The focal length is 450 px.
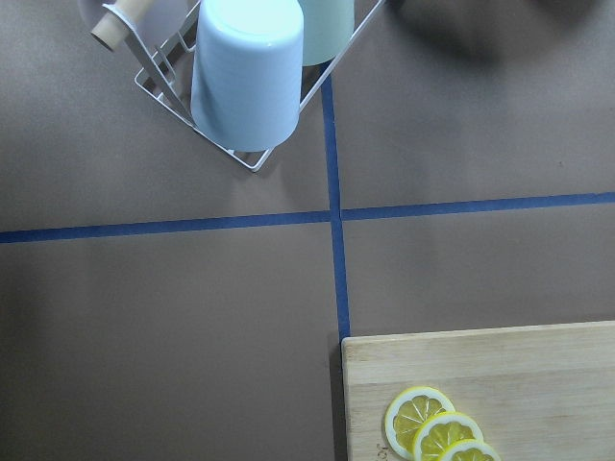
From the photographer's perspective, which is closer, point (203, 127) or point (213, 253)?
point (203, 127)

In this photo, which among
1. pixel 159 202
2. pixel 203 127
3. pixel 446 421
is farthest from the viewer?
pixel 159 202

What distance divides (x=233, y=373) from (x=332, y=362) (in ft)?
0.280

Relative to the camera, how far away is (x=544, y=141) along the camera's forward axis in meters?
0.402

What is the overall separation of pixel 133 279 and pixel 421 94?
0.302 m

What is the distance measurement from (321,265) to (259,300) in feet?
0.200

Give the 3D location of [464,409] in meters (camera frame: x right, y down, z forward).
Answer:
(0.128, 0.145, 0.364)

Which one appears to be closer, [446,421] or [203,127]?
[203,127]

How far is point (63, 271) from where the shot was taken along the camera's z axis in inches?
15.02

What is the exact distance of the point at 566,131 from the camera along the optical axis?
0.403 metres

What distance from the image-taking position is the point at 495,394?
366mm

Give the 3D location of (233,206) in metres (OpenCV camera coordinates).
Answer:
(-0.064, -0.023, 0.391)

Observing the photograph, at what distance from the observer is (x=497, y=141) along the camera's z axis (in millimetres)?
401

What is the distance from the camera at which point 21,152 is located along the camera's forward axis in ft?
1.279

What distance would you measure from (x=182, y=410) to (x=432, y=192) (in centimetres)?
28.6

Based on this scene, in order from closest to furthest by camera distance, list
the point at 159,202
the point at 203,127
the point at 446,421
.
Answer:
the point at 203,127 < the point at 446,421 < the point at 159,202

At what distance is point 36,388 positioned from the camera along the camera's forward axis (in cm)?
37.2

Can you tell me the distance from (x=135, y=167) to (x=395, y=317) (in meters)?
0.262

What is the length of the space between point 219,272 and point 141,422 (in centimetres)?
14.0

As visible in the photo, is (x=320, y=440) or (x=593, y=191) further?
(x=593, y=191)

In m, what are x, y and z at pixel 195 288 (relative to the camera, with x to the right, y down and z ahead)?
(-0.096, 0.048, 0.383)

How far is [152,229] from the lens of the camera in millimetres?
387

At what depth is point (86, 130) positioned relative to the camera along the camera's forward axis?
0.393 meters
